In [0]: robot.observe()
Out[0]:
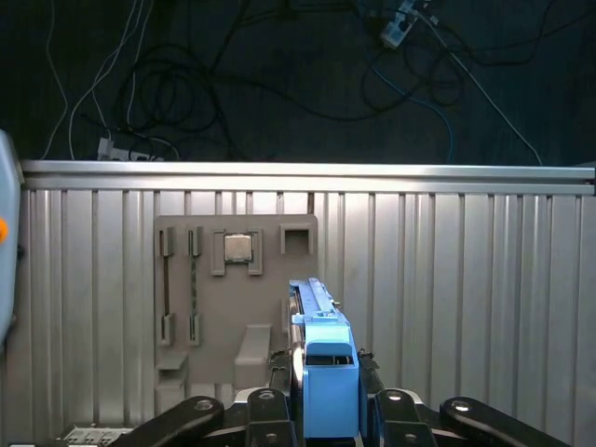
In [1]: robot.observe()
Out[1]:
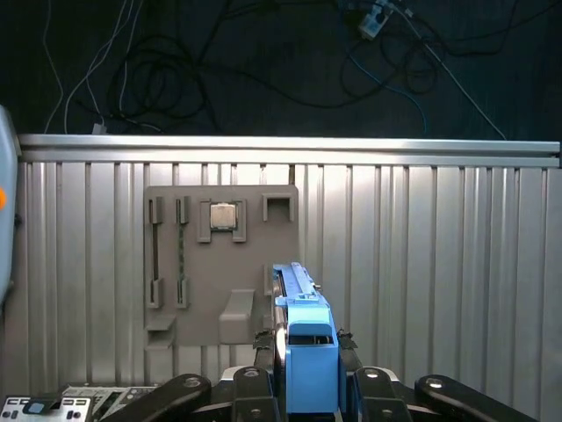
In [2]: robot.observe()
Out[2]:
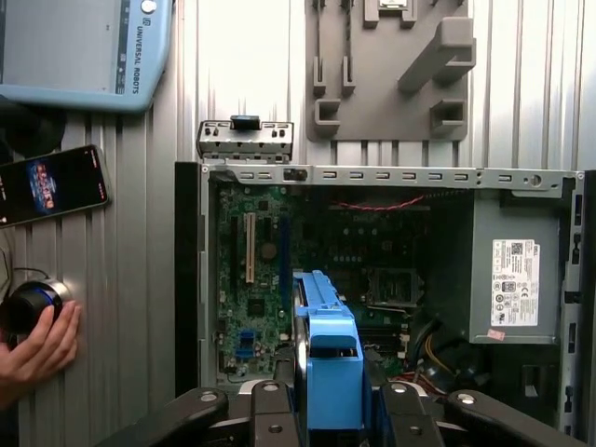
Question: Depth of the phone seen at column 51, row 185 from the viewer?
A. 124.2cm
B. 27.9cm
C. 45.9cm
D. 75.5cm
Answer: C

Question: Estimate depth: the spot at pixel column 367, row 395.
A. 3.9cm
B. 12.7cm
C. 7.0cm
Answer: B

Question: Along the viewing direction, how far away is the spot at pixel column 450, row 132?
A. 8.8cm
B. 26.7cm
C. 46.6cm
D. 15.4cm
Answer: C

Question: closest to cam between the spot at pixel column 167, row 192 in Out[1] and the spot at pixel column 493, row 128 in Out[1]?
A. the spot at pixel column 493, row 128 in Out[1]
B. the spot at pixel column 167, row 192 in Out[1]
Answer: B

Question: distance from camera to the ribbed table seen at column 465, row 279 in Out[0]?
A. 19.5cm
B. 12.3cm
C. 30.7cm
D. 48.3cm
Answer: D

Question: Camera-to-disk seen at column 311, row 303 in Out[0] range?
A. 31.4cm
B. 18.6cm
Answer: B

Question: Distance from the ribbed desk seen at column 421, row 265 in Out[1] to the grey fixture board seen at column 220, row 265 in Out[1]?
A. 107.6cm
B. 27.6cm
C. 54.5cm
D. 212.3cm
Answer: B

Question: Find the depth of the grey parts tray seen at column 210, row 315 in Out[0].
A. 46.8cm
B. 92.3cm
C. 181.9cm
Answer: A

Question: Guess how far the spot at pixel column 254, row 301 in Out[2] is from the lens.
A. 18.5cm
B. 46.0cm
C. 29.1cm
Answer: B

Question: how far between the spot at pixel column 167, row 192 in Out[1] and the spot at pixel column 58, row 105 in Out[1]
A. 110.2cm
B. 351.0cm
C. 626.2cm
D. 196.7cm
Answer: A

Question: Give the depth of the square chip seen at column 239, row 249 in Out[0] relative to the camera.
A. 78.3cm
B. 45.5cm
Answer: B

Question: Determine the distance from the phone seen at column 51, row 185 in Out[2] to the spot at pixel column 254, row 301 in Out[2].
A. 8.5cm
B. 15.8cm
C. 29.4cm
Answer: C

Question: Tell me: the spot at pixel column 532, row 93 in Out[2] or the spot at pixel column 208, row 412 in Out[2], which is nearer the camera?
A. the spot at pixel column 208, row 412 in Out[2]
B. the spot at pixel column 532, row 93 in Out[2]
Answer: A

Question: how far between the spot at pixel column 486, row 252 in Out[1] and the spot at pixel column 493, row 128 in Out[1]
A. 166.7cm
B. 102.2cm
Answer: B

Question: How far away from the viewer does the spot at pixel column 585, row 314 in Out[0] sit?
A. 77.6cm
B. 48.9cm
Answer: B

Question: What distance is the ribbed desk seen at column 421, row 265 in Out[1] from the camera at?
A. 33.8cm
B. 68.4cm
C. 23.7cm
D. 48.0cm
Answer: D

